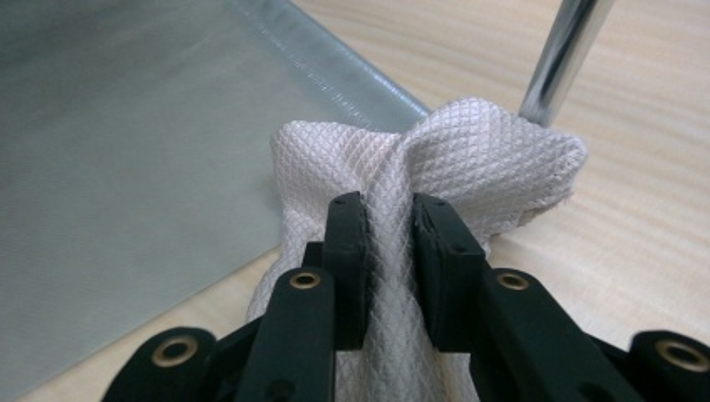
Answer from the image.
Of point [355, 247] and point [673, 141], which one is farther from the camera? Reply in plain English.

Of point [673, 141] and point [355, 247], the one with the larger depth is point [673, 141].

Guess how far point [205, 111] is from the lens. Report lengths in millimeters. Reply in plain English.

Seen from the camera, point [205, 111] lies at a depth of 174 mm.

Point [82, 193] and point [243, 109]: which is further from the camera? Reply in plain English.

Seen from the camera, of point [82, 193] and point [243, 109] the further one is point [243, 109].

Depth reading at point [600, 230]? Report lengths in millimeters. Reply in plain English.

Point [600, 230] has a depth from the camera of 127 mm.

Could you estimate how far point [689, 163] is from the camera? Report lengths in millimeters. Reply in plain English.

In this image, the depth of point [689, 163] is roughly 142 mm.

